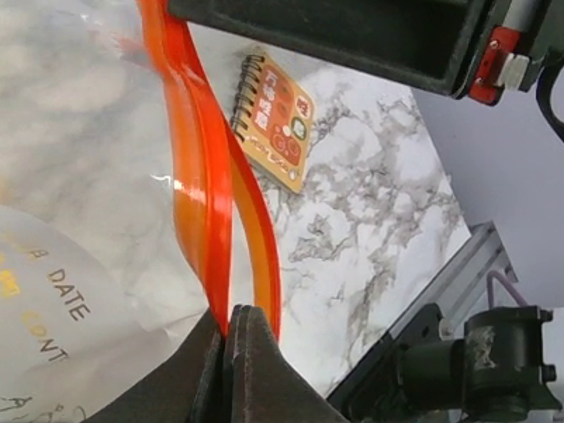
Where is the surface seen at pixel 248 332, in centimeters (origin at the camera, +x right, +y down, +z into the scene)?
(-0.7, 2.4, 12.0)

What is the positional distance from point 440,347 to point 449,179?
32.2 centimetres

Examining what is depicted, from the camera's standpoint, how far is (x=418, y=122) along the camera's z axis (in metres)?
0.743

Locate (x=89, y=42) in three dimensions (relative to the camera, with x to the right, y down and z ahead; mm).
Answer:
(-131, -114, 414)

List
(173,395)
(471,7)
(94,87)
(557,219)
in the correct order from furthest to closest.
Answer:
(557,219)
(94,87)
(471,7)
(173,395)

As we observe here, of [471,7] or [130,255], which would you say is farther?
[130,255]

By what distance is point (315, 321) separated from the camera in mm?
513

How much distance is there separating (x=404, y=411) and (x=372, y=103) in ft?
1.063

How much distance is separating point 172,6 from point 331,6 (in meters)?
0.043

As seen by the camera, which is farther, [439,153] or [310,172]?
[439,153]

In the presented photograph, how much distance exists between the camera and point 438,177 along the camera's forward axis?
2.442 ft

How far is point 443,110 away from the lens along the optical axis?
2.550ft

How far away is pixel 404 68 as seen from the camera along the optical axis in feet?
0.571

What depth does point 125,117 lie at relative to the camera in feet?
1.380

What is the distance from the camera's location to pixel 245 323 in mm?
126

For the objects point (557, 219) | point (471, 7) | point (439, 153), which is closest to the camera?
point (471, 7)

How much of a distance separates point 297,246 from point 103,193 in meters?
0.188

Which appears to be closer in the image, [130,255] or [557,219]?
[130,255]

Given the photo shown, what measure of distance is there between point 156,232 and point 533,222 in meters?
0.540

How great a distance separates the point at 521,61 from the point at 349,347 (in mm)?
408

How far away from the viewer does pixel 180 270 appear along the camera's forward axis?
1.382 ft

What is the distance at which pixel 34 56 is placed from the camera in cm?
37.9

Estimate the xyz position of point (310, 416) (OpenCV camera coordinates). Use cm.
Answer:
(0.4, 2.7, 7.9)
